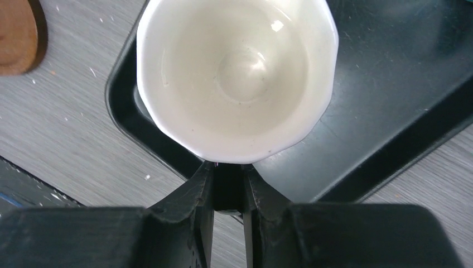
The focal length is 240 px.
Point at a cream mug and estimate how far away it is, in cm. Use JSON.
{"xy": [237, 56], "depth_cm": 12.4}
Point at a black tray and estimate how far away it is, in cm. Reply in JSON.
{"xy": [399, 109], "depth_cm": 19.7}
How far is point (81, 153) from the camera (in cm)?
28.3
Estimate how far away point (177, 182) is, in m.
0.27
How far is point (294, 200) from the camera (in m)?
0.25
